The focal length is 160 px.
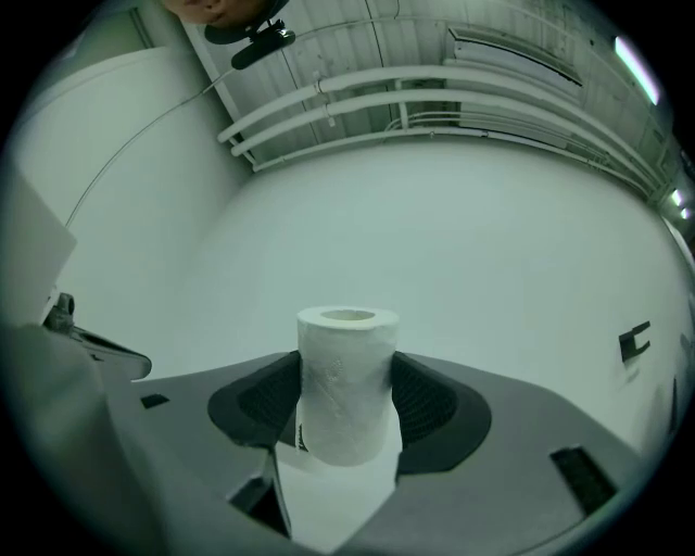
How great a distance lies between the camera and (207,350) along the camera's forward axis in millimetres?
460

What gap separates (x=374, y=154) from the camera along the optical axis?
2.956 ft

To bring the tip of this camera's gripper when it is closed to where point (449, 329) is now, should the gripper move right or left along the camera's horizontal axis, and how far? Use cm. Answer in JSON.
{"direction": "right", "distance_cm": 24.2}

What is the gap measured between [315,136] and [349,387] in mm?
1761

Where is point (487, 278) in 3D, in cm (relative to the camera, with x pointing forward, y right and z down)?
(37.0, 37.7, 0.7)

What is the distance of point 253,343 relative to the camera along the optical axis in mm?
435

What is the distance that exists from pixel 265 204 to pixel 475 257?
106.2 cm

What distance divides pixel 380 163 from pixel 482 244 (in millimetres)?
712

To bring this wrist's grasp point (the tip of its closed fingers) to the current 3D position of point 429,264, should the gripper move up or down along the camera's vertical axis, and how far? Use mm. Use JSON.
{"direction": "up", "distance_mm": 86}

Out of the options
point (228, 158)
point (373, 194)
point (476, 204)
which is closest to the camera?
point (476, 204)

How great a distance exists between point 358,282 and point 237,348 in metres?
0.438

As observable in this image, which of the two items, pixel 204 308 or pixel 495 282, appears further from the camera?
pixel 204 308

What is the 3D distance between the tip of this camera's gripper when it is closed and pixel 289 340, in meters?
0.368

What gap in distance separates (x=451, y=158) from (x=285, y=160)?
3.926 ft

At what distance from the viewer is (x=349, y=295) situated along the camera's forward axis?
44.7cm

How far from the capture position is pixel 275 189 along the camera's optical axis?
971mm

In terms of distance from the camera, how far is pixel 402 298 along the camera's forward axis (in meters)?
0.407

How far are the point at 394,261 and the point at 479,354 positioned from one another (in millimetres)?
325

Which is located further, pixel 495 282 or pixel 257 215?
pixel 257 215

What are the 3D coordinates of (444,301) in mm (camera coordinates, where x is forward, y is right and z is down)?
(375, 241, 64)

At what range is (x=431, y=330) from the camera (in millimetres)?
349

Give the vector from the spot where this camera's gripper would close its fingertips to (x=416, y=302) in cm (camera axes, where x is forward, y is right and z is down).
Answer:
(28.6, 17.8, 1.3)

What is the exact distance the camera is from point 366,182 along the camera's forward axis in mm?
732

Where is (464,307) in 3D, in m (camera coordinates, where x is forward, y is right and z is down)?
(0.353, 0.285, 0.079)

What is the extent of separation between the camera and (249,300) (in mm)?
526

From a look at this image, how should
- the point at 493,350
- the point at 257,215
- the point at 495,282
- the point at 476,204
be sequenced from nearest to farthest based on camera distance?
the point at 493,350 → the point at 495,282 → the point at 476,204 → the point at 257,215

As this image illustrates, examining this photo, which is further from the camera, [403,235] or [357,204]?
[357,204]
